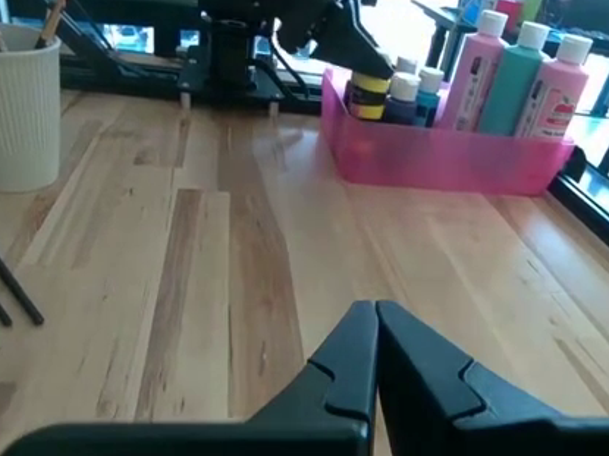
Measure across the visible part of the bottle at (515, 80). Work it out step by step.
Physical size ≈ 3.9 cm
Edges: (497, 72), (530, 87)
Apparent size = √((530 − 497)² + (87 − 72)²) = 36 px
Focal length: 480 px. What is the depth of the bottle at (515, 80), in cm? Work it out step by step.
Distance from the camera = focal length × physical size ÷ apparent size = 480 × 3.9 ÷ 36 = 52.0 cm
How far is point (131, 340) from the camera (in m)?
0.27
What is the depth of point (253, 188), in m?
0.43
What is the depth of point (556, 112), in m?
0.47
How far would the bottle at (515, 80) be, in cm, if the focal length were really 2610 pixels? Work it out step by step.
Distance from the camera = focal length × physical size ÷ apparent size = 2610 × 3.9 ÷ 36 = 282.8 cm
